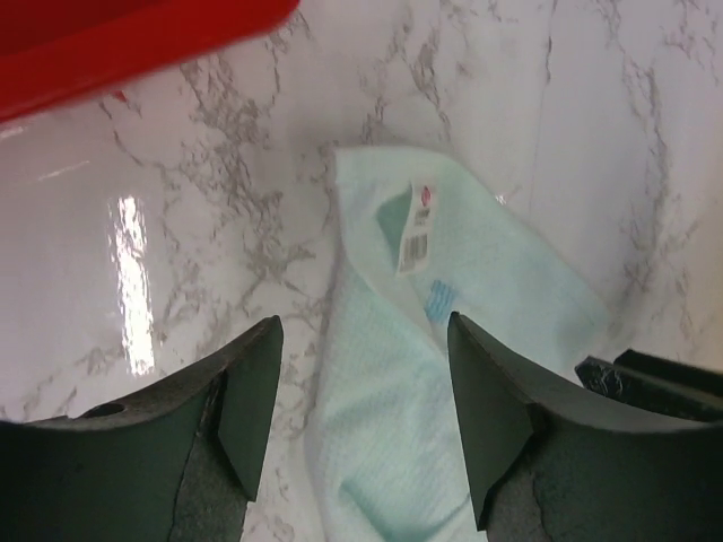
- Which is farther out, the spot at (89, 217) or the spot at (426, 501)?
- The spot at (426, 501)
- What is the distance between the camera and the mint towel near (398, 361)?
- 25.5 cm
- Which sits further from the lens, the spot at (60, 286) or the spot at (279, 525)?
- The spot at (279, 525)
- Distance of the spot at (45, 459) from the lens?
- 4.5 cm
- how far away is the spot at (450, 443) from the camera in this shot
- 28.0 cm
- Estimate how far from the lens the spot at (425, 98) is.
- 22.5 cm
